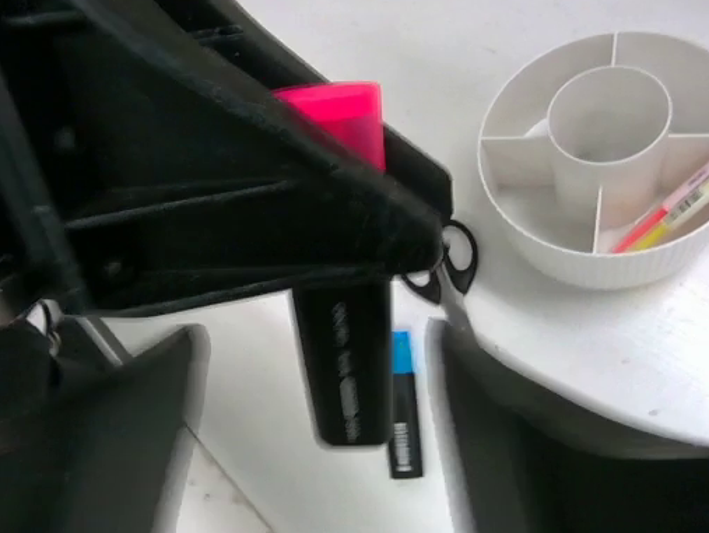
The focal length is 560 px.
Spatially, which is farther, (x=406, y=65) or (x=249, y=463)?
(x=406, y=65)

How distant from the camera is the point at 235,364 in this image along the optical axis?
47.9cm

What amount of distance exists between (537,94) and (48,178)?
33.5cm

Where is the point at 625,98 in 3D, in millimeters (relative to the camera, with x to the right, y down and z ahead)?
(152, -94, 311)

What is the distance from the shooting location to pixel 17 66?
0.325ft

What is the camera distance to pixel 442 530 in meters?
0.380

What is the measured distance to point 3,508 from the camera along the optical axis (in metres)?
0.057

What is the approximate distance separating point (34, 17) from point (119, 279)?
5.5cm

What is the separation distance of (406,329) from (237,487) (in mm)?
188

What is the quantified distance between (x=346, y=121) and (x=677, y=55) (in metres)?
0.295

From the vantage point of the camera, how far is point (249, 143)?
11.1cm

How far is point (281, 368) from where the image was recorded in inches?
18.12

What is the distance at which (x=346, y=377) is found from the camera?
141mm

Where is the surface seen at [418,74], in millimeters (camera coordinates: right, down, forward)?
(58, -173, 499)

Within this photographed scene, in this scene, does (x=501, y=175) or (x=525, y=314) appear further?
(x=525, y=314)

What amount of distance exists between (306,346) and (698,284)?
0.325m

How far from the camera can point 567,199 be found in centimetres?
35.3

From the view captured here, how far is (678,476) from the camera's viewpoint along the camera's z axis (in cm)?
4.4

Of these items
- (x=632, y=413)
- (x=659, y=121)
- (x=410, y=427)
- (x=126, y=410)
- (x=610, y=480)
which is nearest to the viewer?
(x=610, y=480)

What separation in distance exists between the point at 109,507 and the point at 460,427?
64mm

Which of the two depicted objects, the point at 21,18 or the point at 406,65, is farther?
the point at 406,65

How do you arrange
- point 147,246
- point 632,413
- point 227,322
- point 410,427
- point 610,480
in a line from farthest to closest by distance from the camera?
point 227,322, point 410,427, point 632,413, point 147,246, point 610,480

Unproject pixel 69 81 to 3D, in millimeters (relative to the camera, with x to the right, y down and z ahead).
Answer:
(-57, -37, 106)
